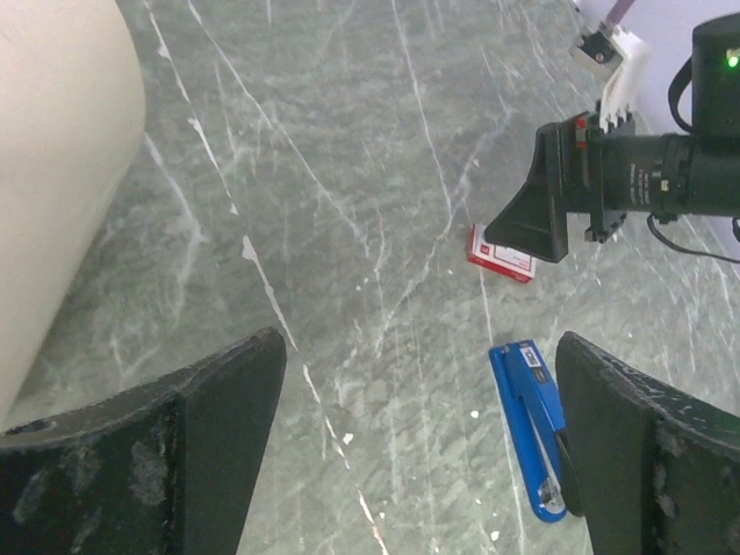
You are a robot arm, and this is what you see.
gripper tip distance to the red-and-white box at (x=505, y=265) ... 35.4 centimetres
